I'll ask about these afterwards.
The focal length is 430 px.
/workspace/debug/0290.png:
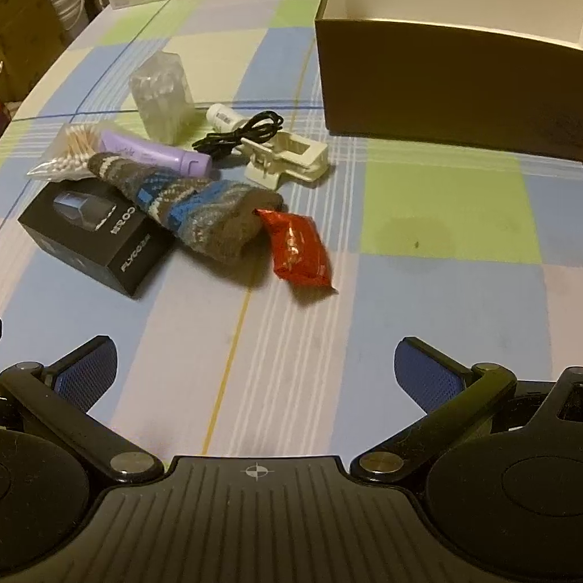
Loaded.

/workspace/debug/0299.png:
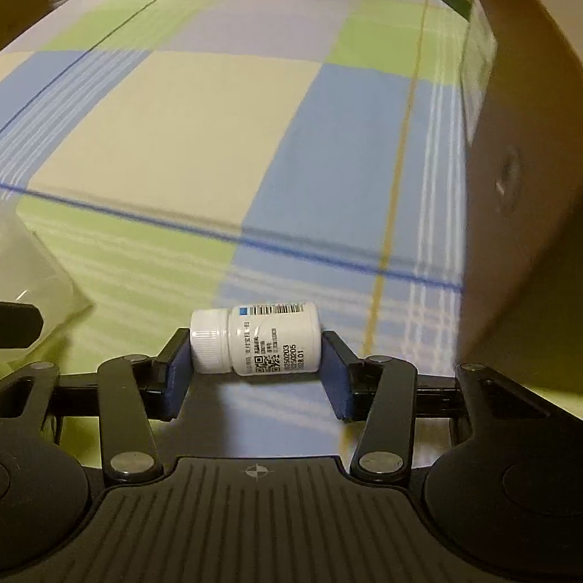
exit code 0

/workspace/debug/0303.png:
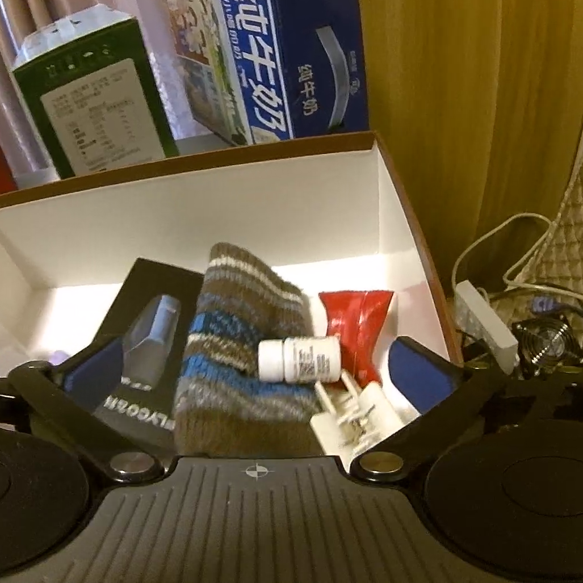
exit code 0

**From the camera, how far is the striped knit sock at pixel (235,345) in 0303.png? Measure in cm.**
That's 23.9 cm.

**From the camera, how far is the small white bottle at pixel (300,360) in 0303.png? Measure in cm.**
Estimated at 23.5 cm.

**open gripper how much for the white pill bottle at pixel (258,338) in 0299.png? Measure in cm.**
Probably around 2.4 cm.

